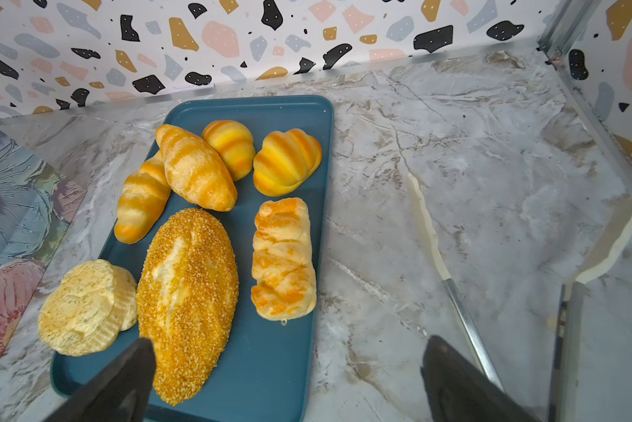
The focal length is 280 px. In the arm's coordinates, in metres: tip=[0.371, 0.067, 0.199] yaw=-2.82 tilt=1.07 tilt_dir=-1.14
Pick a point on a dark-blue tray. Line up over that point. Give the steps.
Dark-blue tray: at (249, 404)
Going straight down, the gripper lands at: (328, 376)
Gap right in the picture ≈ -0.070 m
Gap up in the picture ≈ -0.019 m
Picture right, in the arm's axes = (cos(yaw), sin(yaw)) = (cos(-2.82), sin(-2.82)) = (-0.949, -0.316)
Picture up, in the arm's axes = (-sin(yaw), cos(yaw)) = (0.316, -0.949)
Move = gap right · picture right + gap up · picture up = -0.070 · (-0.949, -0.316) + (-0.019) · (0.316, -0.949) = (0.060, 0.040) m
New position = tip + move = (0.371, 0.067) + (0.060, 0.040) = (0.431, 0.107) m
Length of the move = √(0.060² + 0.040²) = 0.072 m
Already lined up (within 0.02 m)? 0.072 ≥ 0.02, so no
